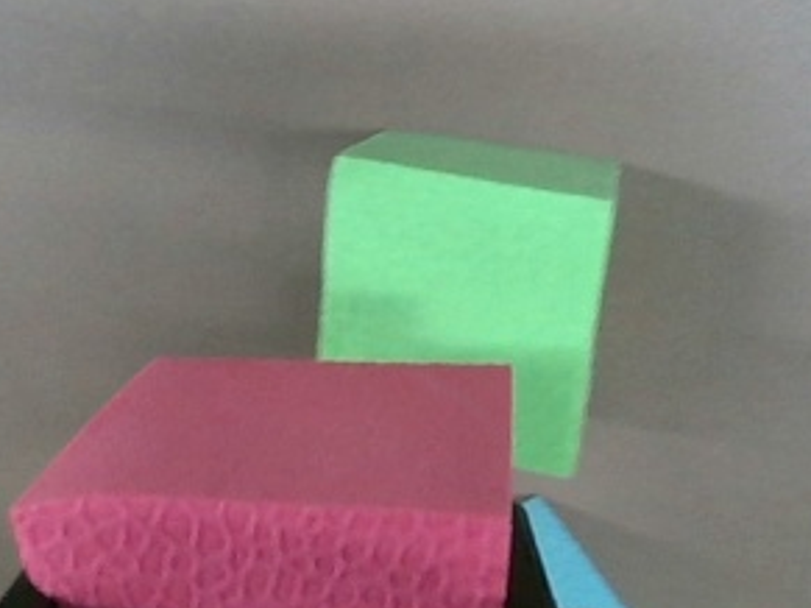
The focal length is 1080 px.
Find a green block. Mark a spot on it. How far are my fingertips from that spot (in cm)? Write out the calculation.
Where the fingertips would meet: at (292, 553), depth ≈ 16.4 cm
Green block: at (464, 246), depth ≈ 22.3 cm
Ahead = object depth − fingertip depth = 22.3 − 16.4 = 5.9 cm
Right of the fingertips ≈ 3.1 cm
Down from the fingertips ≈ -4.2 cm
Straight-line distance = √(ahead² + right² + down²) = √(5.9² + 3.1² + (-4.2)²) = 7.9 cm
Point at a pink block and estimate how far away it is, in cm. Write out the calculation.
Location: (266, 545)
Opposite edges: (48, 592), (503, 592)
Apparent size = 503 − 48 = 455 px
Real size ≈ 5.6 cm
Distance from the camera = focal length × real size / apparent size = 1080 × 5.6 / 455 = 13.3 cm
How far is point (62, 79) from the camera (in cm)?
30.7
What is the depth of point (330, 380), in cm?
16.7
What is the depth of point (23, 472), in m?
0.326
